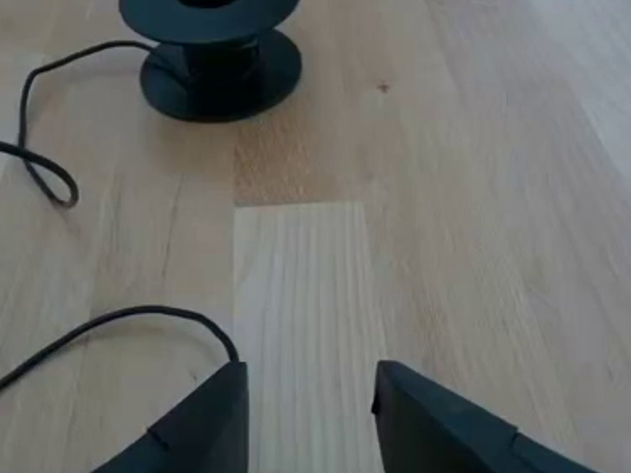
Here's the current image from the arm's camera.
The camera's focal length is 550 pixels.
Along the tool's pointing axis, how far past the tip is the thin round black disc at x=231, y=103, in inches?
5.3 inches.
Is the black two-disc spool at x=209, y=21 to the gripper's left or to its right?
Left.
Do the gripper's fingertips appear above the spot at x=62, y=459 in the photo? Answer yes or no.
Yes.
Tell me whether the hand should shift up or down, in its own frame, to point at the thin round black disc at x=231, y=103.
Up.
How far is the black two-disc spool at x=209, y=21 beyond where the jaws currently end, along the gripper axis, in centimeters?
12.1 centimeters.
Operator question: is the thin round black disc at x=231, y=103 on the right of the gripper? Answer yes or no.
No.
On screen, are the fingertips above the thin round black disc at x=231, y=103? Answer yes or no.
No.
